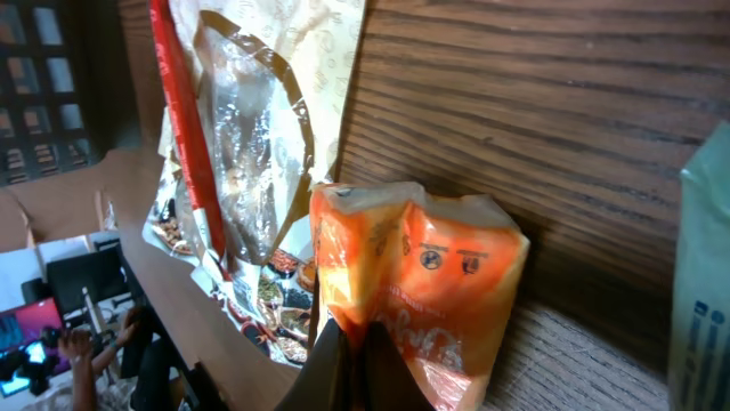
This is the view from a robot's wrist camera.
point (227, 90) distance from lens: 5.3 inches
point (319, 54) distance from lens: 4.6 inches
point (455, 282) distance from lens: 3.5 inches
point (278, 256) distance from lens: 6.1 inches
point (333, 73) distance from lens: 4.7 inches
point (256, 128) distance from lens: 5.4 inches
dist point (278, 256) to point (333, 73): 3.0 inches
